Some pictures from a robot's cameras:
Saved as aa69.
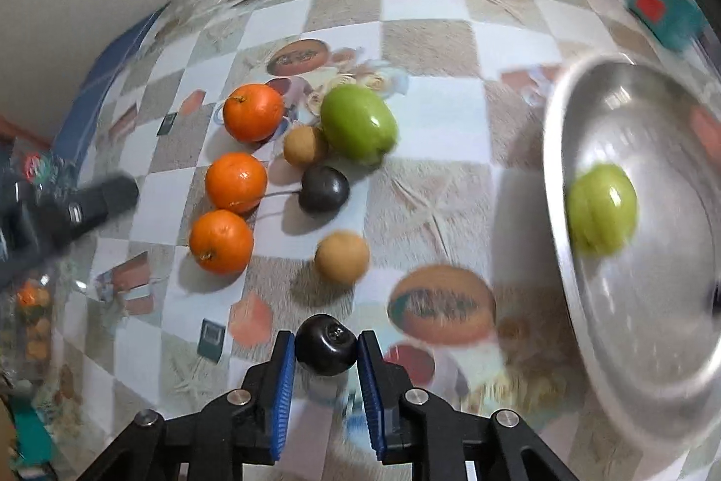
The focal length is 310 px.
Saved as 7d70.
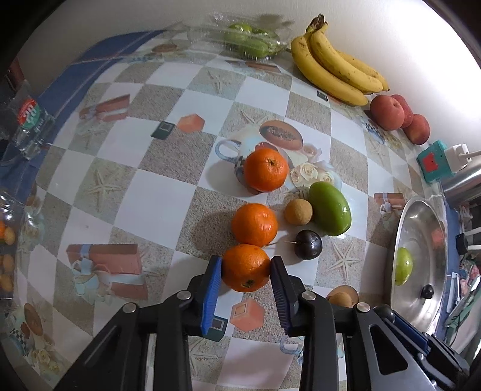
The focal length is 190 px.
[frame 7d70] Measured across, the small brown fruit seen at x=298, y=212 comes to 2.6 centimetres.
